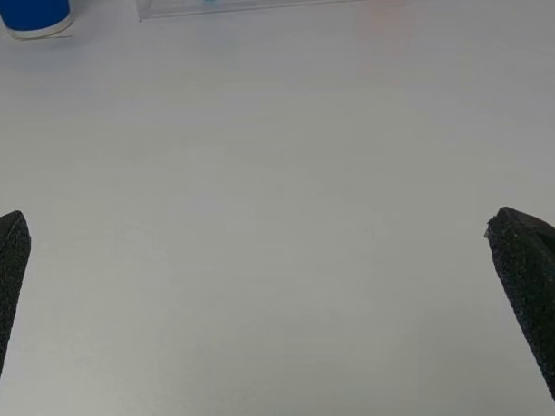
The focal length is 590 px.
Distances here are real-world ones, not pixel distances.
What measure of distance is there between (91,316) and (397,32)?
0.338 meters

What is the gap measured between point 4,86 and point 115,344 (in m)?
0.277

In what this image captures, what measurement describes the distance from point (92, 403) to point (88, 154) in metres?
0.182

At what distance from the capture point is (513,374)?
0.243 meters

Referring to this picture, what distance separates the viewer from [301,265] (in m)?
0.291

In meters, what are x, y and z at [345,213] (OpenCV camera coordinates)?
(0.036, 0.003, 0.318)

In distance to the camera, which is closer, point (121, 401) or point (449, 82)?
point (121, 401)

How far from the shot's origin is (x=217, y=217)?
1.043 feet

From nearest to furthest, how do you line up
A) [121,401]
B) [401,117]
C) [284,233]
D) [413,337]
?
1. [121,401]
2. [413,337]
3. [284,233]
4. [401,117]

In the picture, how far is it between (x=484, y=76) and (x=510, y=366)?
24.1cm

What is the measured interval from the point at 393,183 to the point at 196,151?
121mm

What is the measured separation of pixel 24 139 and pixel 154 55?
13.3 centimetres

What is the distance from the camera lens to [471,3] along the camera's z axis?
516 millimetres

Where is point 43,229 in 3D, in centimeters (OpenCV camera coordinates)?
(-13.0, 1.2, 31.4)

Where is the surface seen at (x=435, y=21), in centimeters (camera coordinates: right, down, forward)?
(12.5, -14.9, 49.2)

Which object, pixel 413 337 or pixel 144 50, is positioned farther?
pixel 144 50

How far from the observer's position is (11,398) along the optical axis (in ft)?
0.767

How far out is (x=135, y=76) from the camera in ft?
1.446

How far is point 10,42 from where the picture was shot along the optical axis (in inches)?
19.60

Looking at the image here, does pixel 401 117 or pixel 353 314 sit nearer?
pixel 353 314

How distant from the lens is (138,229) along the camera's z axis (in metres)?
0.313

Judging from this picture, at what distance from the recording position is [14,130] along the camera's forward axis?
1.282 feet

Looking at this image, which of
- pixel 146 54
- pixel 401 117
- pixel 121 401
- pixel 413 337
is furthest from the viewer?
pixel 146 54
